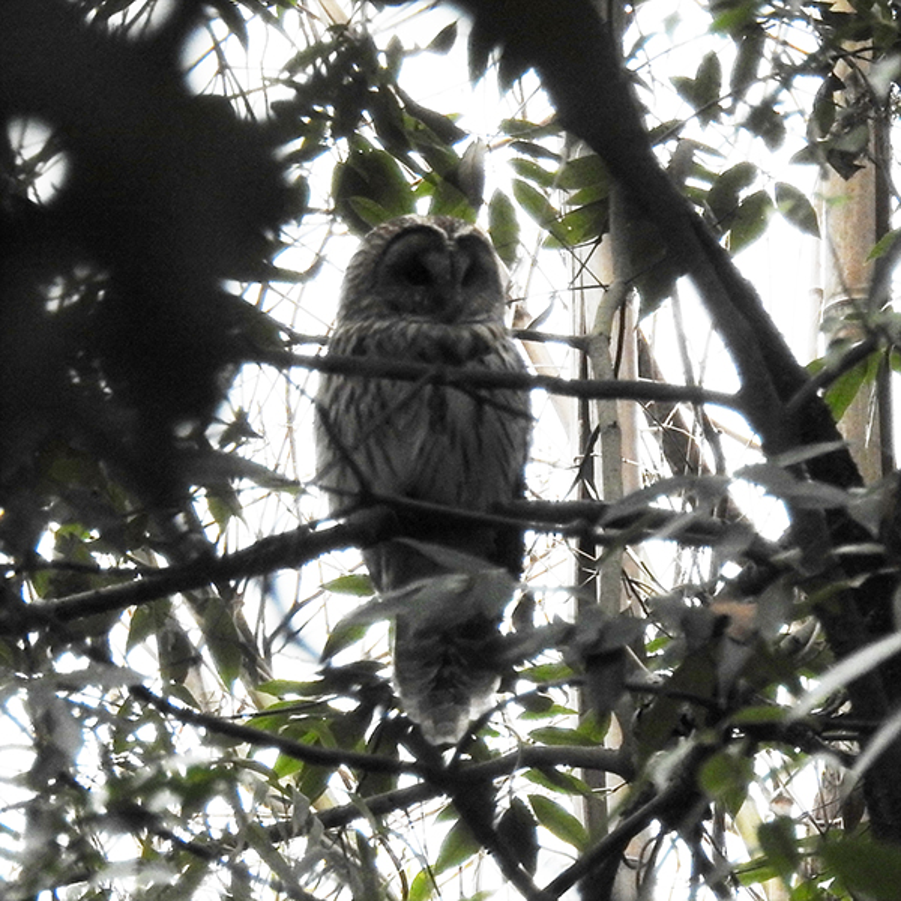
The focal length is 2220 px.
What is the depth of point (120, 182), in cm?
96.7
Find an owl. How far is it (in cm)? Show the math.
Position in the image: (433, 455)
Endpoints: (415, 216), (451, 739)
Span in pixels = sqrt((451 - 415)**2 + (739 - 216)**2) = 524 px
Actual span ~ 53.5 cm
Distance from the camera = focal length * actual span / span in pixels = 2220 * 53.5 / 524 = 226.7 cm
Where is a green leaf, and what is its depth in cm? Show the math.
Position in the image: (703, 89)
Endpoints: (702, 123), (708, 53)
Span in pixels = sqrt((708 - 702)**2 + (123 - 53)**2) = 70 px
Actual span ~ 5.7 cm
Distance from the camera = focal length * actual span / span in pixels = 2220 * 5.7 / 70 = 180.8 cm
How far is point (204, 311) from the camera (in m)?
0.99
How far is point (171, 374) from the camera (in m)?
1.00
